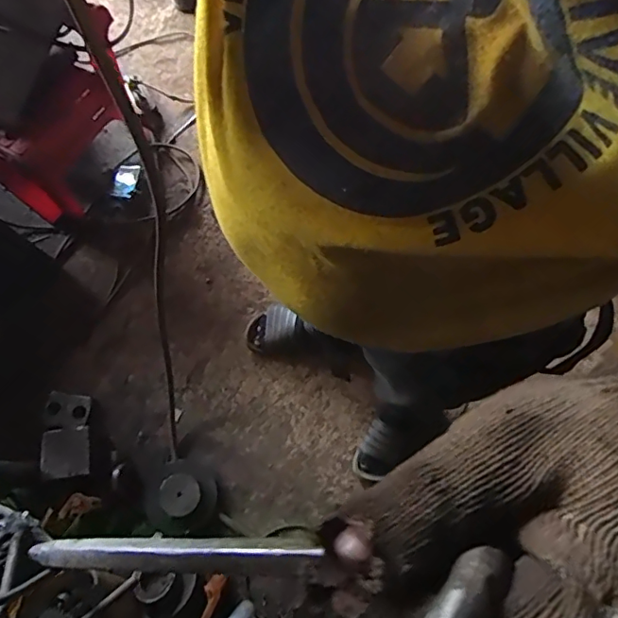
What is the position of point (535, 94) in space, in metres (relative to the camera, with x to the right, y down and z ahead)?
(0.078, -0.074, 0.186)

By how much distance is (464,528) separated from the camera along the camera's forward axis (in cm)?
14.2

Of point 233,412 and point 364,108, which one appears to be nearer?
point 364,108

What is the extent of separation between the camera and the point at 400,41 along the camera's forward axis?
7.85 inches

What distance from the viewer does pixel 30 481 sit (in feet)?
3.52

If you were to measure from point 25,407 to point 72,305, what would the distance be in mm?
258

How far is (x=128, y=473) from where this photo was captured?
112.3cm

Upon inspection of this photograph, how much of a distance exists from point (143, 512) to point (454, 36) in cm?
110.1

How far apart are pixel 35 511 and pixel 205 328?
1.632 ft

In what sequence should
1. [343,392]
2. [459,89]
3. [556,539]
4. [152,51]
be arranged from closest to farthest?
[556,539] → [459,89] → [343,392] → [152,51]

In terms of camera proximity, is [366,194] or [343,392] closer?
[366,194]

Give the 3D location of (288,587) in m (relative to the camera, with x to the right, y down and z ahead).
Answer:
(-0.040, 0.547, 1.063)

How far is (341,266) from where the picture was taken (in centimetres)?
26.4

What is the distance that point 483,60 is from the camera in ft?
0.62

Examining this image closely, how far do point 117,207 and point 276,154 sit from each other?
121.0 centimetres

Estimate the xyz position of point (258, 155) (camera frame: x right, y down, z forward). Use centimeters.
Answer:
(-2.3, -7.1, 25.1)

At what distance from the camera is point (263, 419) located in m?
1.20

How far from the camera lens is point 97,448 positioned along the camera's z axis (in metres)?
1.11

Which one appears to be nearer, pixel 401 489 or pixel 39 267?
pixel 401 489

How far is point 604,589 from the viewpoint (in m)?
0.12

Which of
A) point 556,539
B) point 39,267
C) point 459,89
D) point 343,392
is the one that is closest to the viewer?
point 556,539

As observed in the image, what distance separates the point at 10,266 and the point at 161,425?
0.55 meters

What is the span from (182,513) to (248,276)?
21.45 inches
